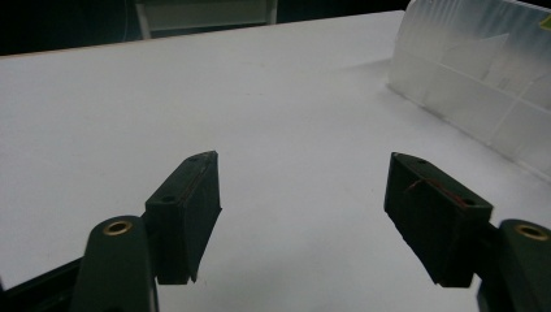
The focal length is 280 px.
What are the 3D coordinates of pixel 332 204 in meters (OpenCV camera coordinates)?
(0.040, 0.034, 0.200)

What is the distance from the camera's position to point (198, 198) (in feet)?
0.249

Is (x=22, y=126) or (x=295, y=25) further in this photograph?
(x=295, y=25)

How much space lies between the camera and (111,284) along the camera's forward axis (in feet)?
0.158

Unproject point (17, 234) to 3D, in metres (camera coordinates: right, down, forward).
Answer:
(-0.153, 0.046, 0.166)

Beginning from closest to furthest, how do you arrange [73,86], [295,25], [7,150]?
[7,150]
[73,86]
[295,25]

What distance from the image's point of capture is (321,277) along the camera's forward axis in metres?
0.162

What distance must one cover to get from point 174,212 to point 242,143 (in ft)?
0.576

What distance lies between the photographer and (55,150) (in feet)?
0.717

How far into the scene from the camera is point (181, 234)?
68 mm

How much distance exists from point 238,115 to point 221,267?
0.492ft

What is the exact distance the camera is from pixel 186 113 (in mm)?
266

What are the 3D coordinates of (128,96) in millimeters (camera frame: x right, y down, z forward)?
(-147, -59, 279)

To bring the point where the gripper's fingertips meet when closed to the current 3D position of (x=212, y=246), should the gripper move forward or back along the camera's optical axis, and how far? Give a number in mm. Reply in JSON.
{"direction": "forward", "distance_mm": 57}

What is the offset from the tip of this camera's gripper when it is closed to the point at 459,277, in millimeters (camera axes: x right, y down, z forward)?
(36, 23, -44)

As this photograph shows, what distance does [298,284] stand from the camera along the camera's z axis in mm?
158

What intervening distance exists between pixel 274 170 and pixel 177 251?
0.154 m

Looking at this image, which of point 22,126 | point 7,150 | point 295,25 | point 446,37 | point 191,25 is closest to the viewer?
point 7,150

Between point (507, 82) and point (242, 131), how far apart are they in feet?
1.056

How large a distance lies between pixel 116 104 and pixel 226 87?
10.9 cm

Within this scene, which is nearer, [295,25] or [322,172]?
[322,172]

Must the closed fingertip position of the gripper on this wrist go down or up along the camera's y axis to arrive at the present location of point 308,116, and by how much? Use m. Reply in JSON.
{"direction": "up", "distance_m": 0.047}

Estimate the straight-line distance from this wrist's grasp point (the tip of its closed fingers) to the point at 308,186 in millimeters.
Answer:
100

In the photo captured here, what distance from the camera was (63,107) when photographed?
259 millimetres

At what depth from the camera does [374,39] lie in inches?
17.68

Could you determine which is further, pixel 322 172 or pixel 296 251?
pixel 322 172

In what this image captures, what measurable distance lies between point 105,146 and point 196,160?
17.8cm
